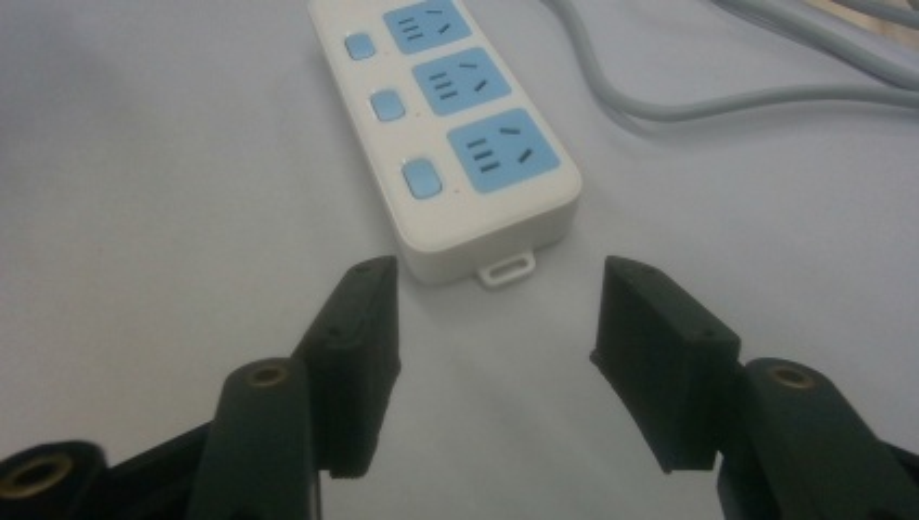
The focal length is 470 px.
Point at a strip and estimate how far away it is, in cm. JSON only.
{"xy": [451, 131], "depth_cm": 18.6}
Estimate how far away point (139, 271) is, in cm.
19.6
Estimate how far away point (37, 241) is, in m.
0.206
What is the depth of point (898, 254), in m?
0.185
